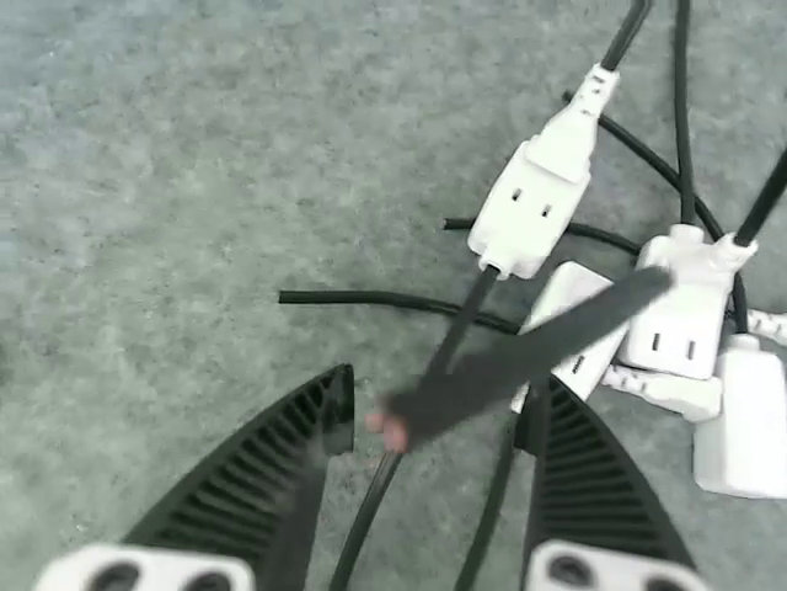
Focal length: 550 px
If paper is unrolled rightward across the image from beyond both, which of the white connector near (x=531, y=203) or the white plug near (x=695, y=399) vanishes under it second?
a. the white connector
b. the white plug
=> b. the white plug
In a horizontally flipped copy of this photo, which side would the white connector be on compared with the white plug, left or right?
a. left
b. right
=> b. right
